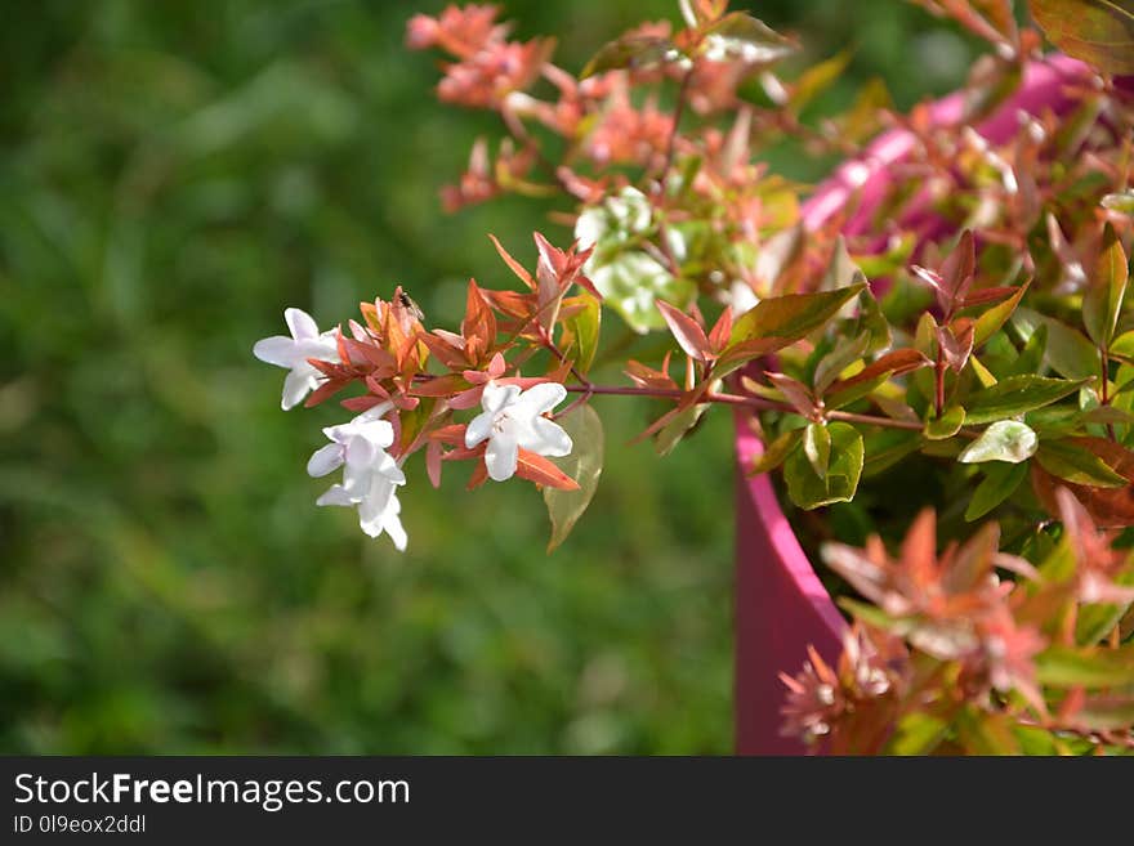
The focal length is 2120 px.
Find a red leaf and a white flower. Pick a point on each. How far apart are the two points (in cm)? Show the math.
Red leaf: pixel (883, 367), depth ~ 48.9 cm
White flower: pixel (364, 473), depth ~ 45.0 cm
Gap across the image ~ 11.8 cm
Depth gap = 48.9 - 45.0 = 3.9 cm
Distance = sqrt(gap across the image**2 + depth gap**2) = sqrt(11.8**2 + 3.9**2) = 12.4 cm
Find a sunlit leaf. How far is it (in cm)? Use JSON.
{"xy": [577, 470], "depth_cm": 48.3}
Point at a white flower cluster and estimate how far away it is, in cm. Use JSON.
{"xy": [376, 433], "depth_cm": 44.5}
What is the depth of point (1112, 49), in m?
0.501
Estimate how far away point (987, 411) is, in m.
0.487
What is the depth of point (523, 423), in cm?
45.0
